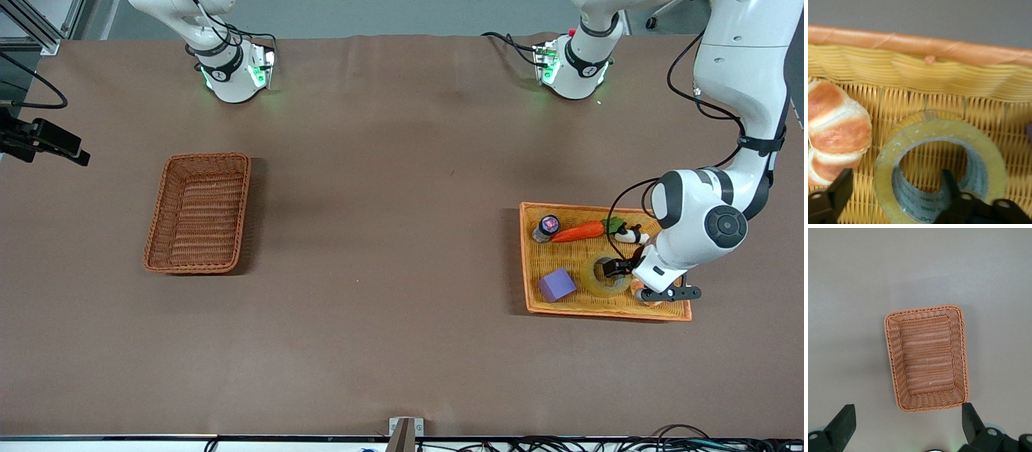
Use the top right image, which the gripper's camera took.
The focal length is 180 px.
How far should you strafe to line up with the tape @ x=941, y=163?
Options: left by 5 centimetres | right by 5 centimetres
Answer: right by 5 centimetres
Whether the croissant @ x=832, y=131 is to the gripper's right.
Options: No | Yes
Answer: No
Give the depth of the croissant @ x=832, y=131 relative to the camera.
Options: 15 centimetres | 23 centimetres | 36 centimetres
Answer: 15 centimetres
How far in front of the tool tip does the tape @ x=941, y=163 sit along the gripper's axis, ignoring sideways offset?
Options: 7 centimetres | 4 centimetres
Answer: 4 centimetres
